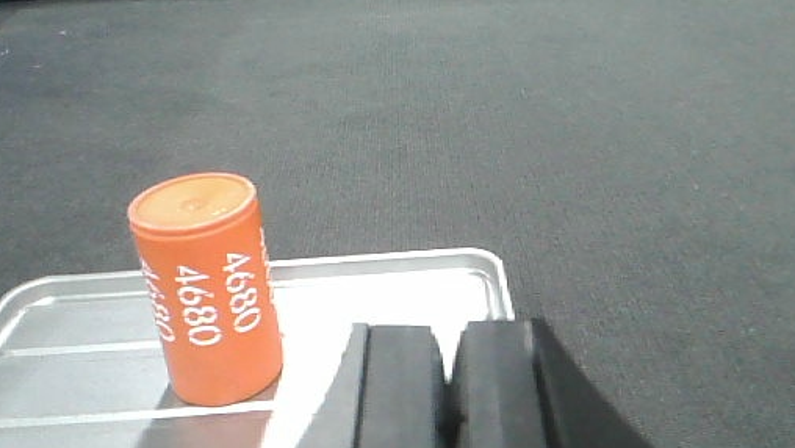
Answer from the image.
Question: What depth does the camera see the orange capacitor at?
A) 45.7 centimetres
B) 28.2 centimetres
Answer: B)

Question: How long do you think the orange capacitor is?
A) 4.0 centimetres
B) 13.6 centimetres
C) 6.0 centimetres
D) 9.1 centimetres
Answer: D)

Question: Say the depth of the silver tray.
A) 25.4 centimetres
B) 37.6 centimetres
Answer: B)

